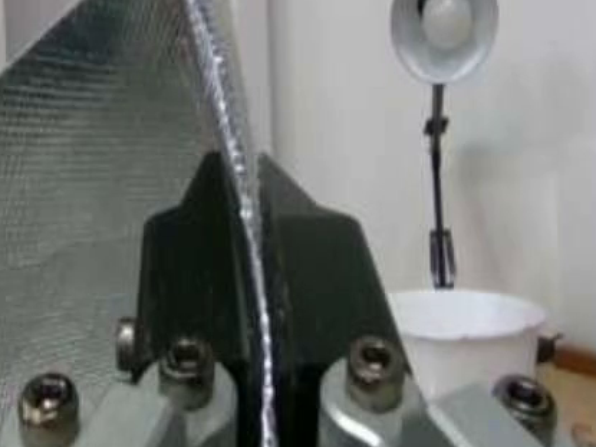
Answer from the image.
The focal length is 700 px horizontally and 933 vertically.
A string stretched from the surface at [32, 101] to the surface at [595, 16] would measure 0.98 m.
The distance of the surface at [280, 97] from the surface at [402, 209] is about 0.41 m.
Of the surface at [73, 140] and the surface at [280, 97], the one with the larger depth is the surface at [280, 97].
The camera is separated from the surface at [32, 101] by 0.16 m.
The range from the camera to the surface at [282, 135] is 1.62 m.
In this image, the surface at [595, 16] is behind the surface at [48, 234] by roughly 0.84 m.
